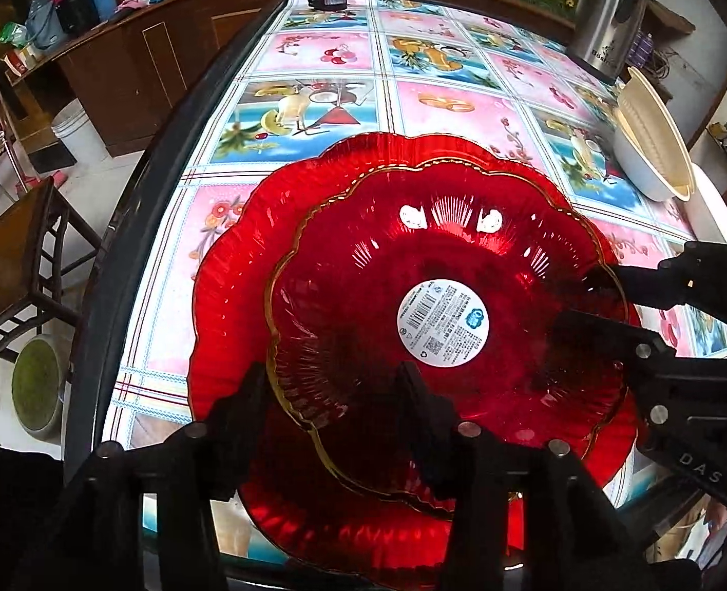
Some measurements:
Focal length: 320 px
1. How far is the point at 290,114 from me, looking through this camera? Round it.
Approximately 22 cm.
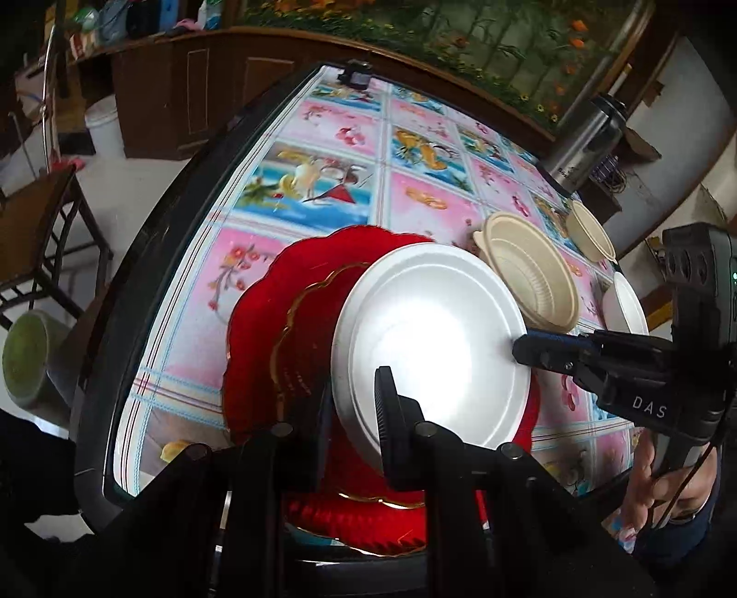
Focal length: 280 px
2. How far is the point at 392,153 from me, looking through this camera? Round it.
Approximately 34 cm.
